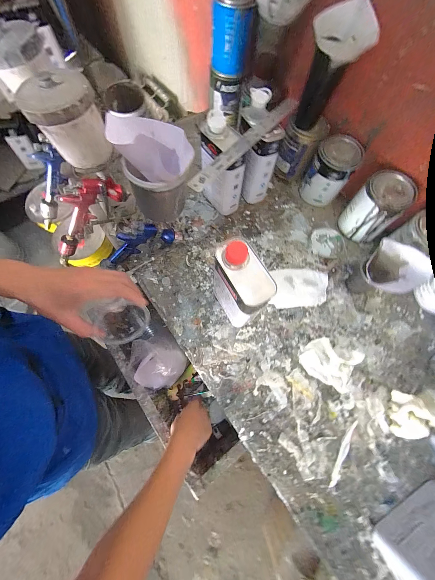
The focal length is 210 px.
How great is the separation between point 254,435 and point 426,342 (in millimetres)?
449

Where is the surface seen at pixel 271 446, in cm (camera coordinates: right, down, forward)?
(10.4, 30.4, 41.4)

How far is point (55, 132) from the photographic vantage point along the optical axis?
31.7cm

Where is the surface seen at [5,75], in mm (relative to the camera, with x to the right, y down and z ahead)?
(-366, -370, 367)

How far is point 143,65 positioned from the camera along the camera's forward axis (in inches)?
42.19

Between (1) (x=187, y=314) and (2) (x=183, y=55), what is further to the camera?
(2) (x=183, y=55)

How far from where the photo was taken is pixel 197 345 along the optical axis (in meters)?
0.470

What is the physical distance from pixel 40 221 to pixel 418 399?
1.565m

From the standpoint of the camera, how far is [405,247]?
1.434ft

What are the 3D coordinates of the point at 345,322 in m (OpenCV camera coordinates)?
(0.300, 0.077, 0.497)

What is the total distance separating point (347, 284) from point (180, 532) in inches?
51.14

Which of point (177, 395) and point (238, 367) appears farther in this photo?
point (177, 395)

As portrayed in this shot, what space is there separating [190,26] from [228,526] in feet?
6.825

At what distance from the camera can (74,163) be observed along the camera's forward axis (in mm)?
373

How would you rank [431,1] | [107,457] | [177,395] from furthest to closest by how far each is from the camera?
[177,395] → [107,457] → [431,1]

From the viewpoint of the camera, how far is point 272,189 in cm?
63.5

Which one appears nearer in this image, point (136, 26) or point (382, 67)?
point (382, 67)

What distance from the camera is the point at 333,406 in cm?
43.9

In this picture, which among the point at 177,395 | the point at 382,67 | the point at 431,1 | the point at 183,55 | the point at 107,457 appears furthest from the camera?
the point at 183,55

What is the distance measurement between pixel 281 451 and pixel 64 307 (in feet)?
1.494

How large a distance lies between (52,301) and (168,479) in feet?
1.065

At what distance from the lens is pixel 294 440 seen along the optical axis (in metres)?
0.416

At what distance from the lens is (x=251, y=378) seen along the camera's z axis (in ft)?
1.465
